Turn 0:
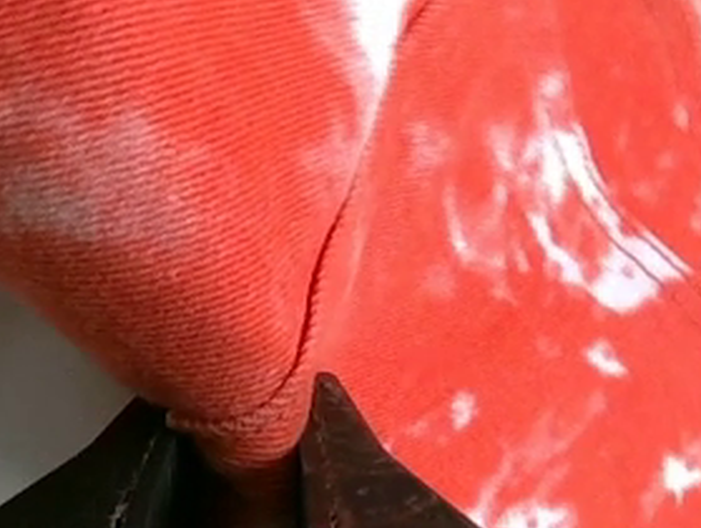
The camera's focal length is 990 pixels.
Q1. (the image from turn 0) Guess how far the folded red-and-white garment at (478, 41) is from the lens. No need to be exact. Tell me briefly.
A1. Estimated at 17 centimetres.

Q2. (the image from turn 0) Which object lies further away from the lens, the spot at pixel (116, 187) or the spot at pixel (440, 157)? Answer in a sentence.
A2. That would be the spot at pixel (440, 157).

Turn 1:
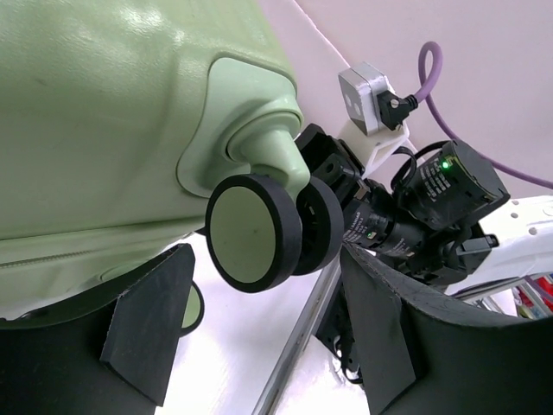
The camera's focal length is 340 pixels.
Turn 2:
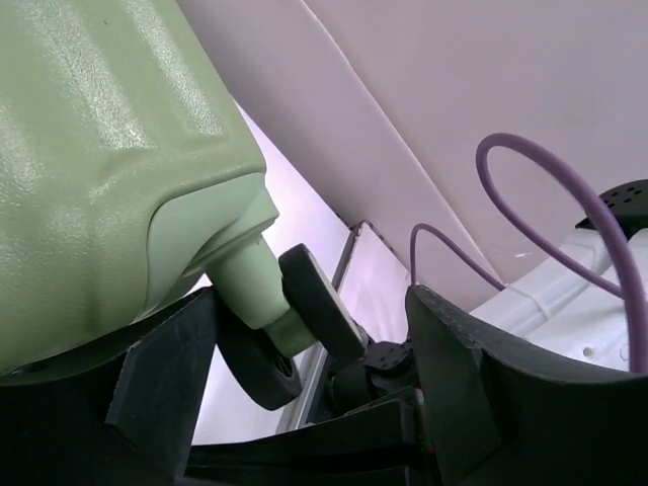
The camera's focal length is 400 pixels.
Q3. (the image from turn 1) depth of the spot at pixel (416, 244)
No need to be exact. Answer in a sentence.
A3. Its depth is about 31 centimetres.

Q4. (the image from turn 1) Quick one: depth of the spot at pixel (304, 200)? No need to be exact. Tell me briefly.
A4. Depth: 18 centimetres.

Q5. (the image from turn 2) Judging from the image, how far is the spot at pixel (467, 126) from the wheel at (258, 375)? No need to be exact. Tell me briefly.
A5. approx 48 centimetres

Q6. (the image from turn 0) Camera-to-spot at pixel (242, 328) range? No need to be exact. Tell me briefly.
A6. Estimated at 11 centimetres.

